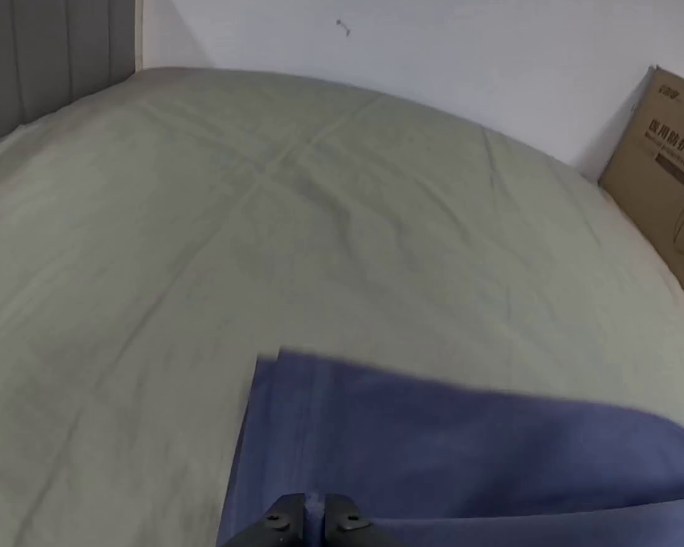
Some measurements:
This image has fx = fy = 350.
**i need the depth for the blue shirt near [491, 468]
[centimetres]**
17 centimetres

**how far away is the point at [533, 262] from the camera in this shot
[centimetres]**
38 centimetres

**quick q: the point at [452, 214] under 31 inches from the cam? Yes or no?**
yes

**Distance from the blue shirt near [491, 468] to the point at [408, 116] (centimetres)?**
75 centimetres

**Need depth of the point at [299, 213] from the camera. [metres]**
0.33 metres

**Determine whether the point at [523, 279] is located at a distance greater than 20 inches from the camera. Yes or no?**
no

